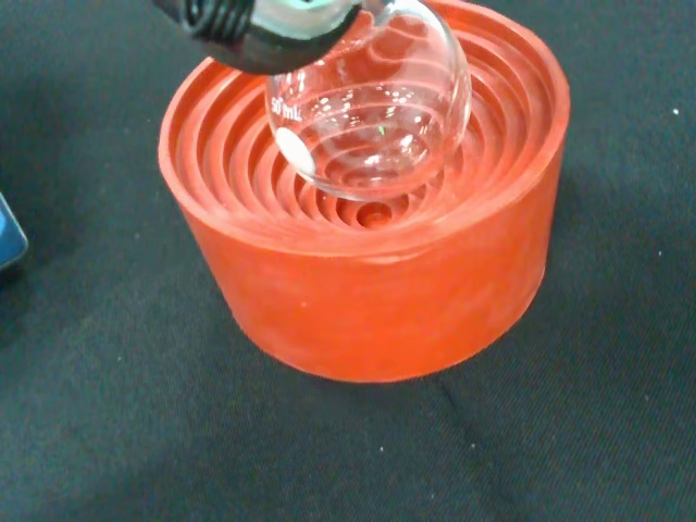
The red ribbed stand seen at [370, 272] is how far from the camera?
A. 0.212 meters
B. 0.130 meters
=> B. 0.130 meters
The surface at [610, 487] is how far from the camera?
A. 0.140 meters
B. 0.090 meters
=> A. 0.140 meters
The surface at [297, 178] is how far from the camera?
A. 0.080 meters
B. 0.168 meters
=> B. 0.168 meters
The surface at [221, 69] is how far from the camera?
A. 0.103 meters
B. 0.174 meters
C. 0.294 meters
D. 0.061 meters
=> B. 0.174 meters
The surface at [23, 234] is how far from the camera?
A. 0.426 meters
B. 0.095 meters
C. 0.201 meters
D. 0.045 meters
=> C. 0.201 meters
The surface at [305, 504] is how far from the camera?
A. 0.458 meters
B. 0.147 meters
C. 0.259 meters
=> B. 0.147 meters
